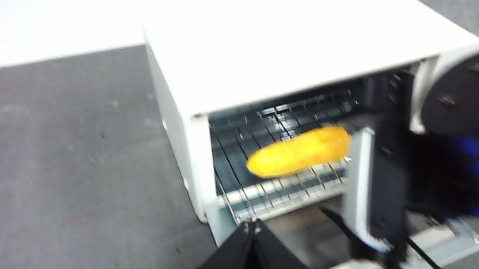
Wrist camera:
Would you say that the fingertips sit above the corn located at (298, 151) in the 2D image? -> No.
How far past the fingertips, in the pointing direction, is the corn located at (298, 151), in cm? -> Approximately 29.2 cm.
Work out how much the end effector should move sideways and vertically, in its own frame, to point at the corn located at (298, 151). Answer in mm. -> Right: 54 mm, down: 69 mm.
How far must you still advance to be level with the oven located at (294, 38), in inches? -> Approximately 12.6 in.
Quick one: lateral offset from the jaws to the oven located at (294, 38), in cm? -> Right: 4.6 cm.
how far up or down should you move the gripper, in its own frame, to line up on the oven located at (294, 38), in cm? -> Up: 5.6 cm.
